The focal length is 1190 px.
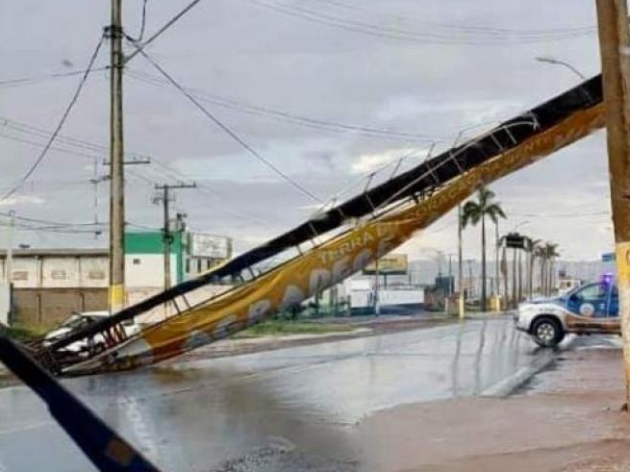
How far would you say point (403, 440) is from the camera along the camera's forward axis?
12.7 metres

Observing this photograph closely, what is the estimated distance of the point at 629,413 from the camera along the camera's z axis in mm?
13687

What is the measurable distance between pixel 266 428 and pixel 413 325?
4455 cm

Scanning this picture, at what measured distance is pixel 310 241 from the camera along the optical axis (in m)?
21.5

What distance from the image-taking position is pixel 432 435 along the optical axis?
511 inches

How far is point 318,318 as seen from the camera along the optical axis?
7104cm

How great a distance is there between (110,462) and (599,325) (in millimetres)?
30066

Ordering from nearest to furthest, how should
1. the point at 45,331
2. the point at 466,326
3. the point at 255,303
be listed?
1. the point at 255,303
2. the point at 45,331
3. the point at 466,326

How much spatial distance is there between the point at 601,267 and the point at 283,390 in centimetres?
6314

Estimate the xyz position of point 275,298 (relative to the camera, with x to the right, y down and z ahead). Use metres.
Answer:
(-0.70, 1.11, 21.16)

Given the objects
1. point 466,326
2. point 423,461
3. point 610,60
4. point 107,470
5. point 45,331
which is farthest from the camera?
point 466,326

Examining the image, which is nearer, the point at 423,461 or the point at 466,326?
the point at 423,461

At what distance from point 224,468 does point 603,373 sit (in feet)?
41.6

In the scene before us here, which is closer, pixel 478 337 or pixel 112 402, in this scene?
pixel 112 402

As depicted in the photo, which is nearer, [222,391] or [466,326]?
[222,391]

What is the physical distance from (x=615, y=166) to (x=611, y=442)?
11.3ft

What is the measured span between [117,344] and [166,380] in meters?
1.16

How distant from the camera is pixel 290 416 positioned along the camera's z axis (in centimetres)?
1553

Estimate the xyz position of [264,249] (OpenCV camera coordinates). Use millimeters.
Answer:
(-893, 240, 21336)

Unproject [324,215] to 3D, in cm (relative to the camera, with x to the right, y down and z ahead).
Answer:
(17, -36, 2153)

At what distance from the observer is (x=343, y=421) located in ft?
48.7

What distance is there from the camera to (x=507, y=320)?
217 feet

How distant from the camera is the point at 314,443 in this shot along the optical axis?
41.7 feet
